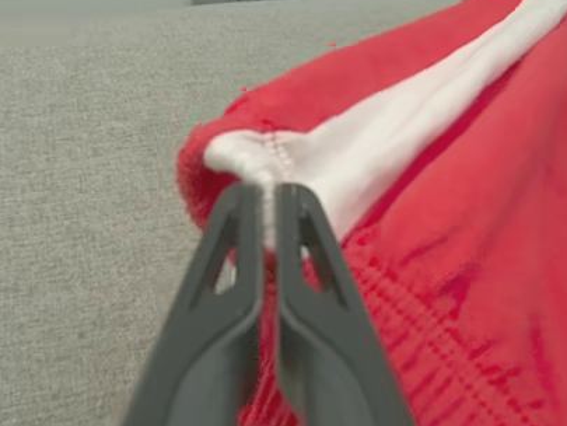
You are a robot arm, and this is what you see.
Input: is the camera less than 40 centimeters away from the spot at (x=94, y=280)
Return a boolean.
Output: True
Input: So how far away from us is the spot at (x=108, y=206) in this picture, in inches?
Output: Estimated at 9.2 inches.
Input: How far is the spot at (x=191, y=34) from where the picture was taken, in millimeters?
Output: It's 342 millimeters away.
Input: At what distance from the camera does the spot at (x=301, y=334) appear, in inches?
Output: Close to 3.1 inches.
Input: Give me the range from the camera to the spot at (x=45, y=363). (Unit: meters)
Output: Roughly 0.188 meters.
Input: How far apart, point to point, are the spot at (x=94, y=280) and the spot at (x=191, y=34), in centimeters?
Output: Close to 17.4 centimeters.
